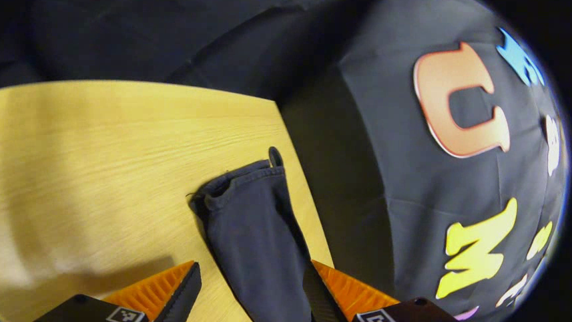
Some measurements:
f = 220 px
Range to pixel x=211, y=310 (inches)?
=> 6.0
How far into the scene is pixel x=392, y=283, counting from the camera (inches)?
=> 18.7
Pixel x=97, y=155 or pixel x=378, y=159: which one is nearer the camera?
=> pixel x=97, y=155
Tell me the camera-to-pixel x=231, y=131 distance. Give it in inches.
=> 12.6
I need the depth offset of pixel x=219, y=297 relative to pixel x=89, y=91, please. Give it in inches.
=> 2.0
